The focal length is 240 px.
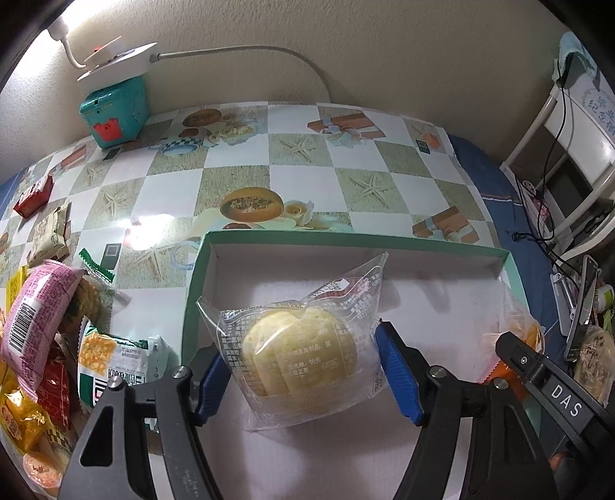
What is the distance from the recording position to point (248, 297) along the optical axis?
0.495ft

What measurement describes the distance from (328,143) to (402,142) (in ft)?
0.36

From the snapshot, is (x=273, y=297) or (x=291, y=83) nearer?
(x=273, y=297)

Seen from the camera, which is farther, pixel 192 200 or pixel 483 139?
pixel 483 139

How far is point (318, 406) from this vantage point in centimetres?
9.2

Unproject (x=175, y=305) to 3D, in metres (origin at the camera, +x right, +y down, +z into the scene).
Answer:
(-0.090, 0.029, 0.143)

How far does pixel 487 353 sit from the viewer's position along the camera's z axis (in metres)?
0.16

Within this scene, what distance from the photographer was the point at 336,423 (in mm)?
123

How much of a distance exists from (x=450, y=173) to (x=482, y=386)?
0.29 metres

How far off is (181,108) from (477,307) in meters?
0.44

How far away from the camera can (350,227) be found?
19.2 centimetres

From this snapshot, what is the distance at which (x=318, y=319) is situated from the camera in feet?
0.34

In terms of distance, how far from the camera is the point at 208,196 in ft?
0.61

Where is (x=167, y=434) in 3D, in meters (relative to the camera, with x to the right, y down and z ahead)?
(-0.037, 0.046, 0.043)

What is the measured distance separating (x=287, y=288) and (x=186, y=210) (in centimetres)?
10.9

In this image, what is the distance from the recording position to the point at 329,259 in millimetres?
164

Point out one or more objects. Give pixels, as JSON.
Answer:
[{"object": "shallow green-rimmed box", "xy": [513, 269]}, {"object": "clear-wrapped bun", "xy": [298, 354]}]
